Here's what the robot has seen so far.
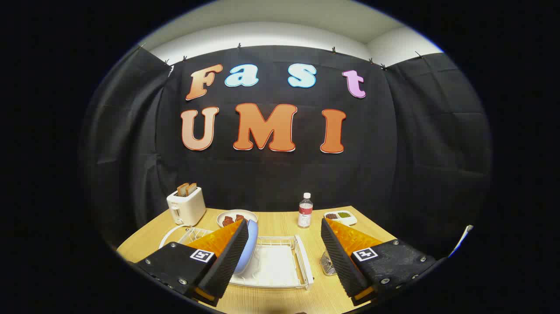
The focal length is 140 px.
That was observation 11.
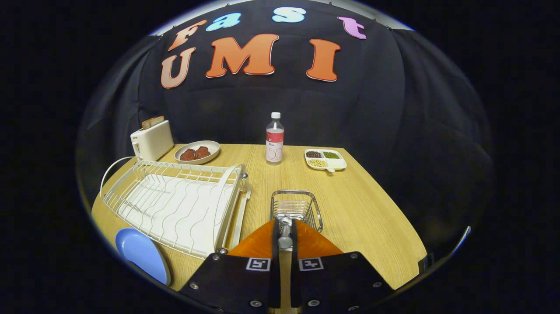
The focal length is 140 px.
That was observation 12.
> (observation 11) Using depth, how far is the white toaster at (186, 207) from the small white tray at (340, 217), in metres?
I'd say 0.710 m.
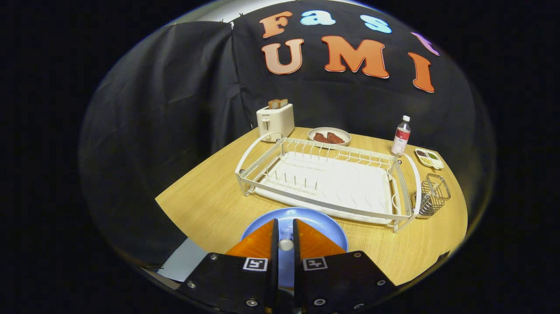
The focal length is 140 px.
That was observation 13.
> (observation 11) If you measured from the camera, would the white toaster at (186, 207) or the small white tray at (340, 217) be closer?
The white toaster, I think.
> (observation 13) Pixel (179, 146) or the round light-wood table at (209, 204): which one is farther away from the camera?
Pixel (179, 146) is the more distant one.
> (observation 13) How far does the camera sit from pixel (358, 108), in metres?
Around 0.648 m.
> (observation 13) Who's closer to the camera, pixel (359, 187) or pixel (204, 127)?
Pixel (359, 187) is closer to the camera.
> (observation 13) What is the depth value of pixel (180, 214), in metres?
0.287 m from the camera.
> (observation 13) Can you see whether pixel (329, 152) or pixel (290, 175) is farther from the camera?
Probably pixel (329, 152).
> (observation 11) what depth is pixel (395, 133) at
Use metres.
Roughly 0.779 m from the viewpoint.
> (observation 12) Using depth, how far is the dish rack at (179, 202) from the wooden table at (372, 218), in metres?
approx 0.460 m
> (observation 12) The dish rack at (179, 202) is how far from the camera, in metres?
I'd say 0.273 m.
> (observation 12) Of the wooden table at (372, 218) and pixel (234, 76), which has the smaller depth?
The wooden table at (372, 218), I think.
